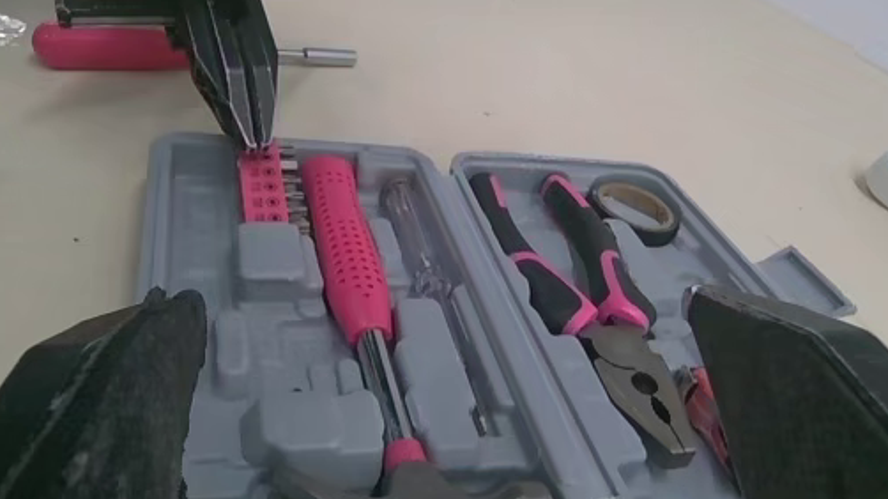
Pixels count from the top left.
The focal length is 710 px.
1. Give me the width of the pink bit holder near (260, 188), please.
About 0.017 m, judging by the image.
